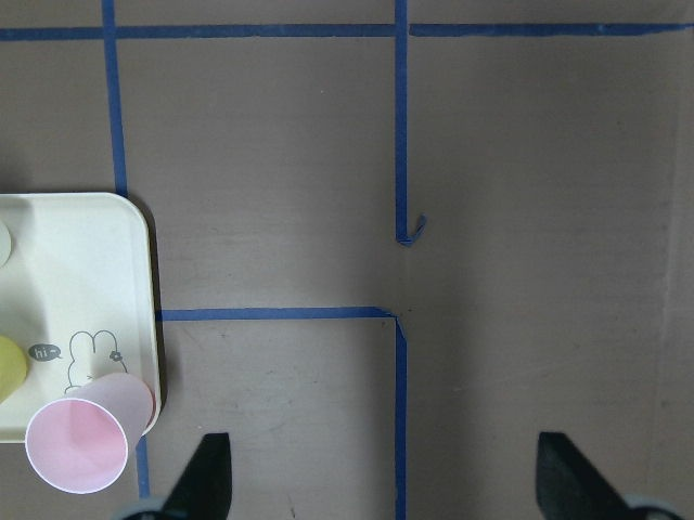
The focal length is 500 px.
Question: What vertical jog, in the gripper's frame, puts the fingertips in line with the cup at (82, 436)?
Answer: 12 cm down

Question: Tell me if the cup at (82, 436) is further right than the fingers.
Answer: nope

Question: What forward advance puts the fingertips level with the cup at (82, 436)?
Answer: approx. 26 cm

